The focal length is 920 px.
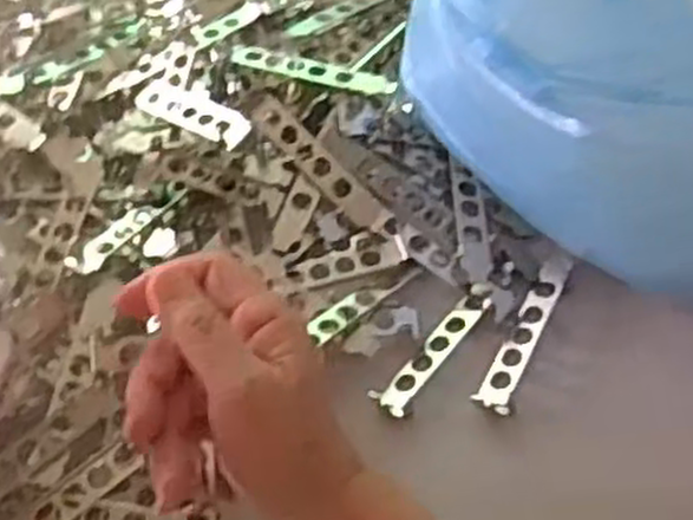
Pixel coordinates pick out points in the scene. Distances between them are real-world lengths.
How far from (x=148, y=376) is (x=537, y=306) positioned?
0.751 ft

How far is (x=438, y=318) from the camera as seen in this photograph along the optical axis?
0.521m

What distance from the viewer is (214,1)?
2.055ft

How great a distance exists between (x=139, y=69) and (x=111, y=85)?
0.022m

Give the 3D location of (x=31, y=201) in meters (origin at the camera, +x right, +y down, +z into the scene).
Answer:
(-0.185, -0.034, 0.537)

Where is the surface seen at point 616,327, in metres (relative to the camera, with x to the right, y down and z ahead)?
(0.158, 0.040, 0.535)

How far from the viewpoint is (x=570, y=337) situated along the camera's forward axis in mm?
524

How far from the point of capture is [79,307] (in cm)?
51.4

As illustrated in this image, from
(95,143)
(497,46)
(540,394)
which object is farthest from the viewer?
(95,143)

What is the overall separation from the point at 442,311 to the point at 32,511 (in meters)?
0.241

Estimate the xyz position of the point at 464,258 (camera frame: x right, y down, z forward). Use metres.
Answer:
(0.067, -0.001, 0.520)

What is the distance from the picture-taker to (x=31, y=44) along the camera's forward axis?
0.606m

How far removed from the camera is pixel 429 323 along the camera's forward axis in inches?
20.37

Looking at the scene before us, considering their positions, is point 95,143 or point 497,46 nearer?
point 497,46

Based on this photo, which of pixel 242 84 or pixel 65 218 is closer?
pixel 65 218

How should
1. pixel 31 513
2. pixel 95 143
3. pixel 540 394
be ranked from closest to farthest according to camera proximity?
pixel 31 513 → pixel 540 394 → pixel 95 143

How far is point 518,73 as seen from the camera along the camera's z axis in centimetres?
39.6

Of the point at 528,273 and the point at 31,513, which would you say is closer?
the point at 31,513

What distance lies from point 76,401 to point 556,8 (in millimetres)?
307

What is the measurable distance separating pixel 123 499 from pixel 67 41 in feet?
1.056

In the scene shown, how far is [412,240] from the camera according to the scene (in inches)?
21.38

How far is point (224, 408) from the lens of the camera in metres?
0.384

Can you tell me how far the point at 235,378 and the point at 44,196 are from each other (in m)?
0.220
